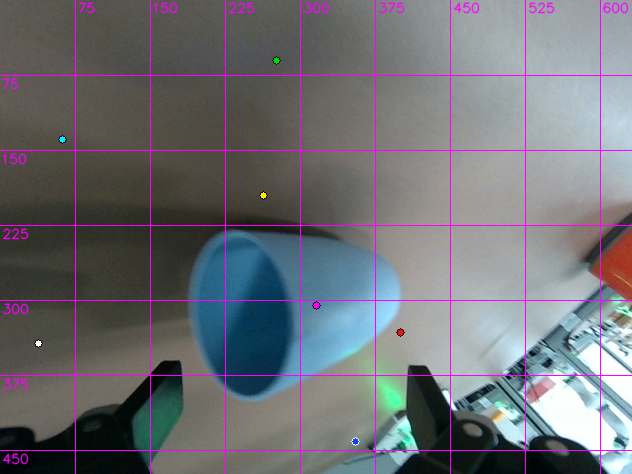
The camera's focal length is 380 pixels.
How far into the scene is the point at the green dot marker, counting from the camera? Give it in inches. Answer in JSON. {"estimate_in": 5.9}
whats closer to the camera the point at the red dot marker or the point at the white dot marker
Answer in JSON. {"estimate": "point at the white dot marker"}
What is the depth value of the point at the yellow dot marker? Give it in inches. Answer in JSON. {"estimate_in": 7.5}
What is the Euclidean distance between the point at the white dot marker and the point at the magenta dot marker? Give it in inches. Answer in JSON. {"estimate_in": 5.2}
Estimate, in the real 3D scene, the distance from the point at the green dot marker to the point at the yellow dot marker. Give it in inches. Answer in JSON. {"estimate_in": 2.6}
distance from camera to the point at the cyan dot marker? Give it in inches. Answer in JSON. {"estimate_in": 5.0}
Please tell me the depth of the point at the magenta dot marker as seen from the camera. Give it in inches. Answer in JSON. {"estimate_in": 6.4}
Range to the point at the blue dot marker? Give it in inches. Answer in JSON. {"estimate_in": 28.9}
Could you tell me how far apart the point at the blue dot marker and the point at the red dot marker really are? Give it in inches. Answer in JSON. {"estimate_in": 15.9}
